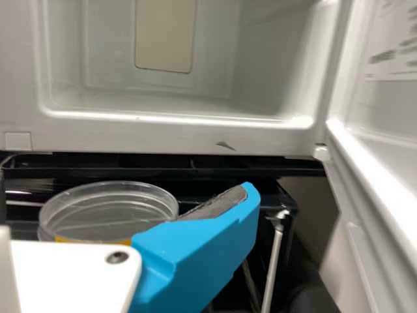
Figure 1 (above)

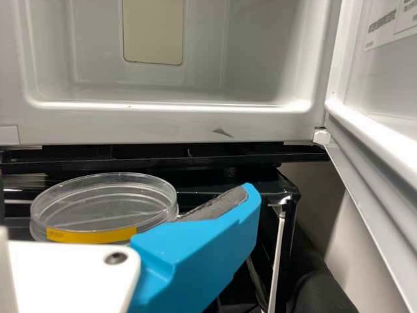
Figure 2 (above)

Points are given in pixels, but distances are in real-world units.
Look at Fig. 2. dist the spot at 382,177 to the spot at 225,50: 45.5 cm.
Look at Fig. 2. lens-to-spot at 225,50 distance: 52.4 cm.
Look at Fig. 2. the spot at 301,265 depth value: 33.6 cm.
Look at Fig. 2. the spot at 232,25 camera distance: 50.0 cm.
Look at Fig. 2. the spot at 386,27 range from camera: 14.2 cm.
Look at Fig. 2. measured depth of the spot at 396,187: 10.1 cm.
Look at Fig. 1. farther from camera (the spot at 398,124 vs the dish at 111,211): The dish at 111,211.
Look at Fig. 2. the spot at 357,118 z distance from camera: 16.0 cm.
